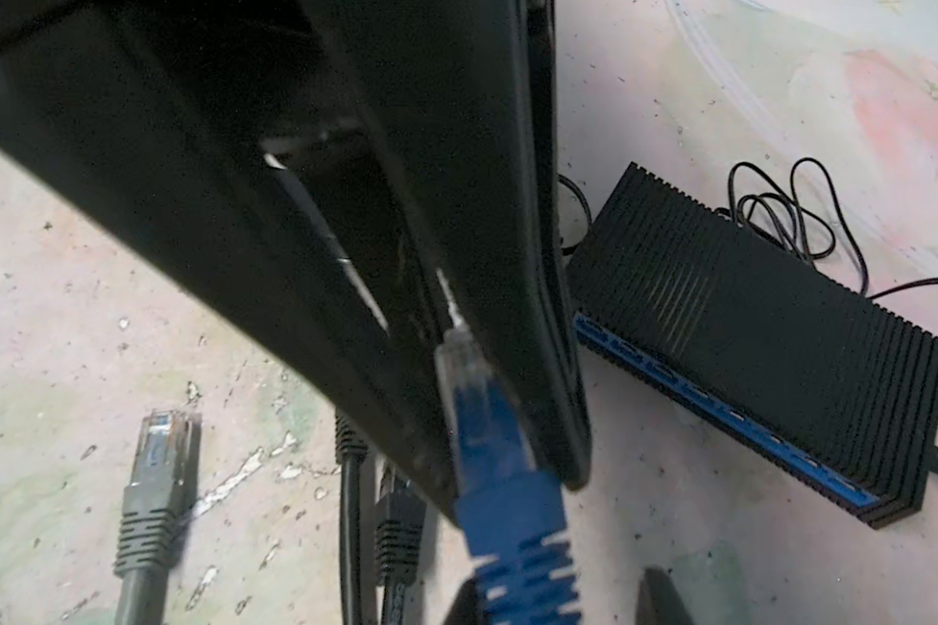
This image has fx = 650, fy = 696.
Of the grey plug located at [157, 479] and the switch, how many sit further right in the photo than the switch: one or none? none
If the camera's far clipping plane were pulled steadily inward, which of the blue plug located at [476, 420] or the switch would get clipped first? the switch
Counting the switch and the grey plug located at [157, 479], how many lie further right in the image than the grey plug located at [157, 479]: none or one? one
